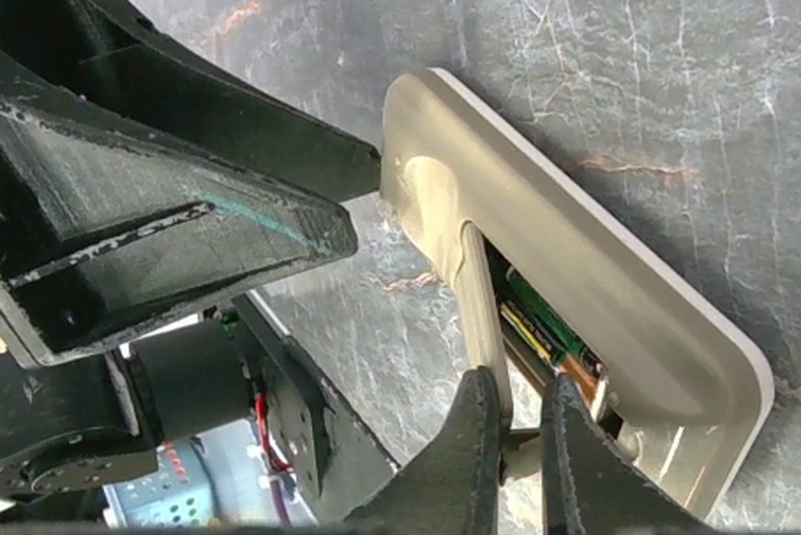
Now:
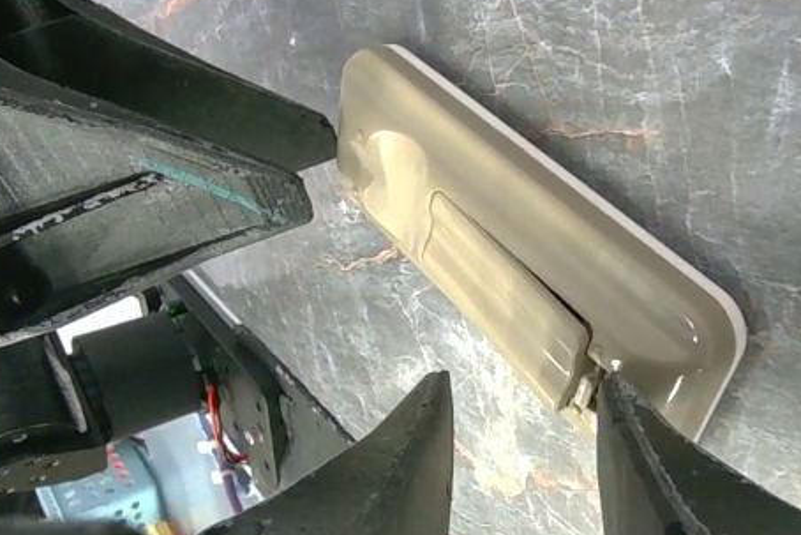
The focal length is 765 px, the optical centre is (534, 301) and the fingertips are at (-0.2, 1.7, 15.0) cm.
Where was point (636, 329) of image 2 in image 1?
[650, 373]
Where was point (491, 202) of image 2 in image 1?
[520, 235]
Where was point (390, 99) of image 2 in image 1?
[429, 125]
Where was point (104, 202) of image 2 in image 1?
[158, 229]
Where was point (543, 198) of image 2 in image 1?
[572, 234]
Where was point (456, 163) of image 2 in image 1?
[488, 193]
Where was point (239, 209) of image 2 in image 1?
[286, 240]
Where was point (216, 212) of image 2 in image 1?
[263, 242]
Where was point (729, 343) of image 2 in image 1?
[753, 395]
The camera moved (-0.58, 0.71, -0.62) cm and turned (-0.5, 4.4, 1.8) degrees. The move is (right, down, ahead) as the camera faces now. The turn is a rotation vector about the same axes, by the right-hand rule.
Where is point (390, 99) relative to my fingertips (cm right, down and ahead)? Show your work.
Match in image 1: (429, 125)
Lens distortion: small
Without the rotation = (429, 125) rotated by (0.5, -4.4, -1.8) degrees = (362, 120)
Parallax in x = 362 - 390 = -28 px
Pixels from centre = 362 - 534 = -172 px
Depth = (focal length * move right - pixels from centre * move ahead) / parallax = (765 * (-0.58) - (-172) * (-0.62)) / (-28) = (-443.7 - 106.64) / (-28) = -550.34 / (-28) = 19.7 cm
Right of the camera = (x - centre x) * depth / focal length = (390 - 534) * 19.7 / 765 = -3.7 cm
Down from the camera = (y - centre y) * depth / focal length = (99 - 301) * 19.7 / 765 = -5.2 cm
Offset = (right, down, depth) - fingertips = (-3.7, -5.2, 19.7) - (-0.2, 1.7, 15.0) = (-3.5, -6.9, 4.7) cm
Would closing now pinch that exact spot? no
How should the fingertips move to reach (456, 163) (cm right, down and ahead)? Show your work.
Match in image 1: (488, 193)
Lens distortion: small
Without the rotation = (488, 193) rotated by (0.5, -4.4, -1.8) degrees = (425, 188)
Parallax in x = 425 - 456 = -31 px
Pixels from centre = 425 - 534 = -109 px
Depth = (focal length * move right - pixels from centre * move ahead) / parallax = (765 * (-0.58) - (-109) * (-0.62)) / (-31) = (-443.7 - 67.58) / (-31) = -511.28 / (-31) = 16.5 cm
Right of the camera = (x - centre x) * depth / focal length = (456 - 534) * 16.5 / 765 = -1.7 cm
Down from the camera = (y - centre y) * depth / focal length = (163 - 301) * 16.5 / 765 = -3.0 cm
Offset = (right, down, depth) - fingertips = (-1.7, -3.0, 16.5) - (-0.2, 1.7, 15.0) = (-1.5, -4.7, 1.5) cm
Would closing now pinch that exact spot? no
